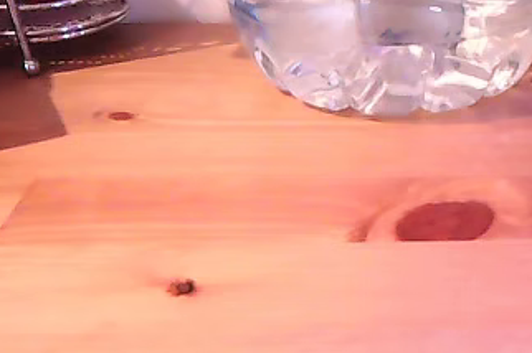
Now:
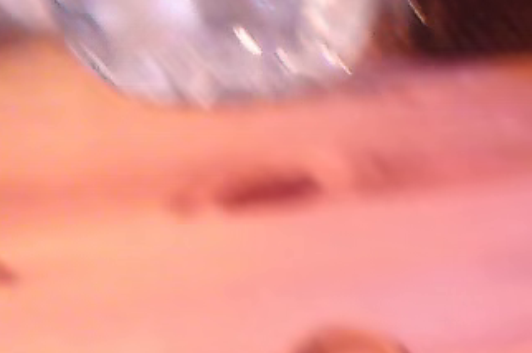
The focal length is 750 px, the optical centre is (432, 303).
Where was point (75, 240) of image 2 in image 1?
[255, 258]
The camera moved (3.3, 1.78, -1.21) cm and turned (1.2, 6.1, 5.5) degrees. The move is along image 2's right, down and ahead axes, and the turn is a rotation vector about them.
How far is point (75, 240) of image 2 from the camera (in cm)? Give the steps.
Same point in image 1: (255, 258)
Lens distortion: small
Without the rotation = (255, 258) rotated by (-1.2, -6.1, -5.5) degrees = (166, 294)
Shift in x = 166 - 75 = 91 px
Pixels from centre = 166 - 432 = -266 px
Depth = (focal length * move right - pixels from centre * move ahead) / shift = (750 * 3.3 - (-266) * (-1.21)) / 91 = (2475 - 321.86) / 91 = 2153.14 / 91 = 23.7 cm
